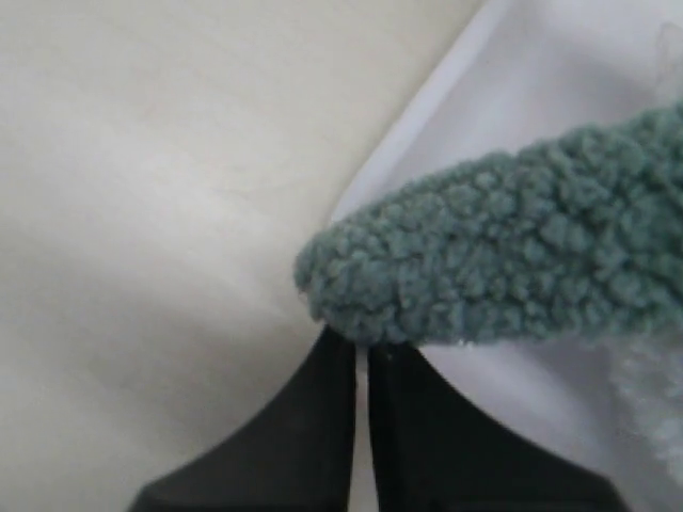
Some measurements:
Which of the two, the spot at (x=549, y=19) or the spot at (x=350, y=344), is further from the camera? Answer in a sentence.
The more distant is the spot at (x=549, y=19).
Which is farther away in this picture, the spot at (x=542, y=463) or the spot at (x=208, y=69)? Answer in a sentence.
That would be the spot at (x=208, y=69).
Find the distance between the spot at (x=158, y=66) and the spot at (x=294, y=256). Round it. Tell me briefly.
roughly 6cm
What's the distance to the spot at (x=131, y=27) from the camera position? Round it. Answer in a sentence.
It's 14cm away.
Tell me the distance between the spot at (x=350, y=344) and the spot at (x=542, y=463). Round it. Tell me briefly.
About 5cm apart.
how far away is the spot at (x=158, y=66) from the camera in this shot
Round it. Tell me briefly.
Close to 15cm.
